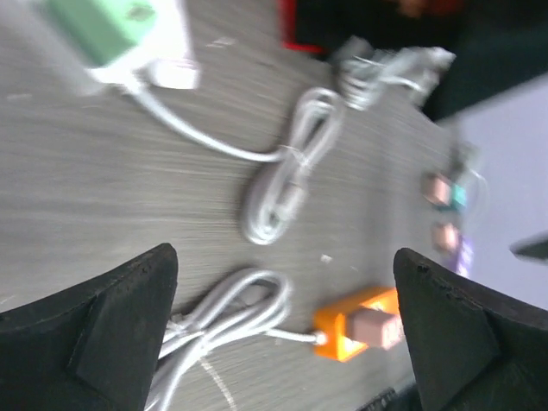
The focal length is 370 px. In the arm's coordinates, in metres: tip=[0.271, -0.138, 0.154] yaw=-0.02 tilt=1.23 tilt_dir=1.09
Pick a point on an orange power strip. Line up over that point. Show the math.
Orange power strip: at (342, 348)
Spot straight below the gripper: (112, 252)
Offset right in the image ~ 0.228 m
Offset up in the image ~ -0.095 m
Image right, in the arm's axes = (cos(yaw), sin(yaw)) = (cos(-0.02), sin(-0.02)) = (1.000, -0.020)
Image up, in the arm's axes = (-sin(yaw), cos(yaw)) = (0.020, 1.000)
Move = offset right * image right + offset up * image up = 0.228 * (1.000, -0.020) + (-0.095) * (0.020, 1.000) = (0.226, -0.100) m
Target = tip + move = (0.271, -0.138) + (0.226, -0.100) = (0.497, -0.238) m
Distance to move = sqrt(0.226**2 + (-0.100)**2) = 0.247 m
Lined up to begin with (within 0.02 m)? 0.247 >= 0.02, so no
